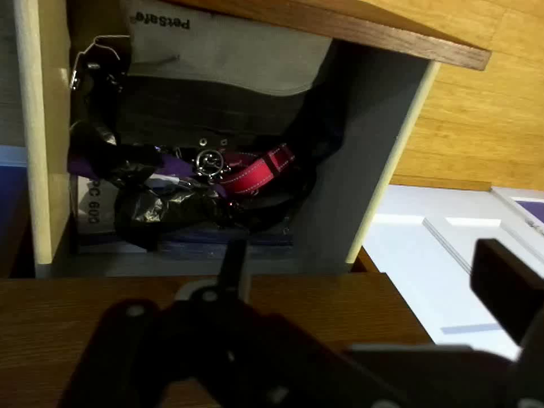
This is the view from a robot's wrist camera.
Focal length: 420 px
What distance is there between the surface at (360,105) and the surface at (505,235)? 145.3 cm
What distance is there between the surface at (541,108) and the open drawer at pixel (45,131)? 191.2 cm
What distance is there between the surface at (375,339) and the red collar at pixel (259,169)? 21.1 cm
What distance is there between the surface at (540,114) and the surface at (26,357)? 197.4 cm
Checking: how far is the open drawer at pixel (45,131) from my camera right now? 29.0 cm
